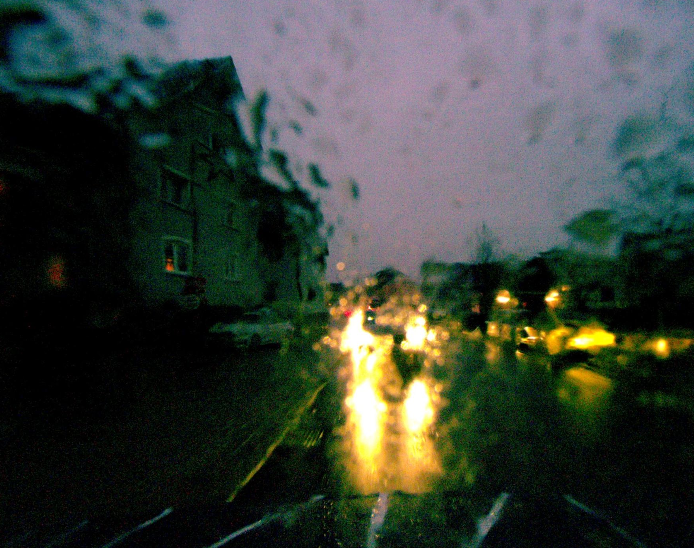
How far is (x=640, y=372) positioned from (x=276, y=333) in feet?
39.6

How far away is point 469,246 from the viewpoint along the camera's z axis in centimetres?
2203

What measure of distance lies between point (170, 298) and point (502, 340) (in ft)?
45.0

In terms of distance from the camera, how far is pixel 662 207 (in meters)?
7.79

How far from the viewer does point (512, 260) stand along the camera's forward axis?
205ft

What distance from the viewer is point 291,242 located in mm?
24556

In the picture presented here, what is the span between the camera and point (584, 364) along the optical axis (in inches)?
383

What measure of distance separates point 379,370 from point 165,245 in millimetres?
8123

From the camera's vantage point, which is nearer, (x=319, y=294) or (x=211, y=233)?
(x=211, y=233)

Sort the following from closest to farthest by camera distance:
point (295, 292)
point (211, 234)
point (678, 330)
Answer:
point (678, 330) → point (211, 234) → point (295, 292)

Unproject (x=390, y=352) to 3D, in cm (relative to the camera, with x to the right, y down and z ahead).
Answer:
(127, 224, 988)

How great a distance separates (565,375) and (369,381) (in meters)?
5.07

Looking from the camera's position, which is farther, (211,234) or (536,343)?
(211,234)

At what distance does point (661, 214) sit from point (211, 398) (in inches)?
415

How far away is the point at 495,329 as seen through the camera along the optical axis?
16974 mm

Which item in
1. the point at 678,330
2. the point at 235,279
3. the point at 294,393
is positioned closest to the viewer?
the point at 294,393

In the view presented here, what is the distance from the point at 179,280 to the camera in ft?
42.6

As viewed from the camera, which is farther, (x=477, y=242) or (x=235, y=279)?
(x=477, y=242)

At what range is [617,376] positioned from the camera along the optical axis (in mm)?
7674

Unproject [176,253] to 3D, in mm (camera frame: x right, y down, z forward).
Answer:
(-5752, -616, 13103)

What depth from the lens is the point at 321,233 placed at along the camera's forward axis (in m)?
30.5

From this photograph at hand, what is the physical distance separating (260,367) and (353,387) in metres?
3.66

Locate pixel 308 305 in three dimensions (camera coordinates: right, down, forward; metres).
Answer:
(-2.60, 2.27, 25.51)
